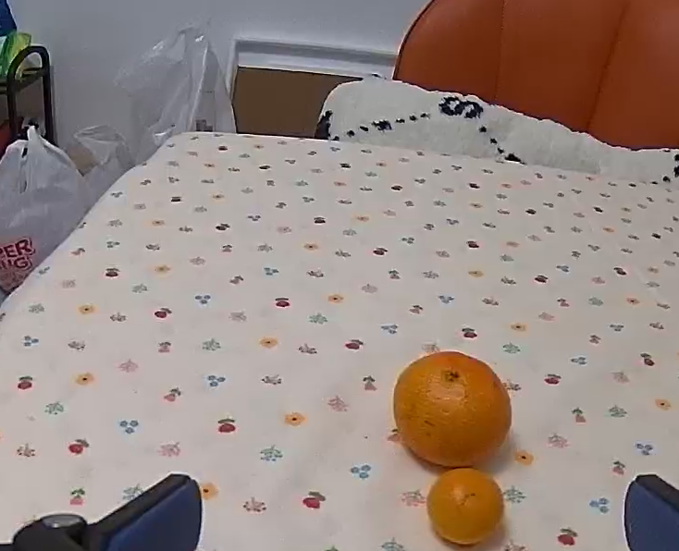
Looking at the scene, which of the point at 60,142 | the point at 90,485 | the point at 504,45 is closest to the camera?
the point at 90,485

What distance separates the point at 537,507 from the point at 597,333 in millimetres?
123

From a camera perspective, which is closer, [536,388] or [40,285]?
[536,388]

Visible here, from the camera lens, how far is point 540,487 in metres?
0.24

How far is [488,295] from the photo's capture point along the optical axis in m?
0.34

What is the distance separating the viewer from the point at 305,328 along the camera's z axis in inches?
12.17

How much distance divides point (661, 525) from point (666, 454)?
16.1cm

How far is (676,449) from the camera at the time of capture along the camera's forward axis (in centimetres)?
25.4

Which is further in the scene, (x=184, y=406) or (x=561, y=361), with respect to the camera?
(x=561, y=361)

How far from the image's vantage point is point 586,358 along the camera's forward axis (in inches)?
11.99

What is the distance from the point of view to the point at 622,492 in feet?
0.77

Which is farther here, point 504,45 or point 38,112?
point 38,112

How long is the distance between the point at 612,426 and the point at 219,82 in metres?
1.44

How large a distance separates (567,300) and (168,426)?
0.21m

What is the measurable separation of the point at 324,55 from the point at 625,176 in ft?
3.60

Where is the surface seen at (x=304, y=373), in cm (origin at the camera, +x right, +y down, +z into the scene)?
(-1.4, 4.0, 28.1)

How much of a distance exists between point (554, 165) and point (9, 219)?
110.1 cm

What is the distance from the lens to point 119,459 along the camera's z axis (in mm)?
233

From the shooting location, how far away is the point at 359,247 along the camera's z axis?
37.5 cm

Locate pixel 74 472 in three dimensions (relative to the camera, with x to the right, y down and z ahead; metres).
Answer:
(-0.095, 0.068, 0.224)

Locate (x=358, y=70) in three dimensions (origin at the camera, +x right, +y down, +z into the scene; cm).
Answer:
(3.9, -49.7, 162.5)

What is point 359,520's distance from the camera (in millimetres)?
219

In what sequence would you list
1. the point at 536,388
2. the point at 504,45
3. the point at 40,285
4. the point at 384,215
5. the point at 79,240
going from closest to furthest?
the point at 536,388, the point at 40,285, the point at 79,240, the point at 384,215, the point at 504,45
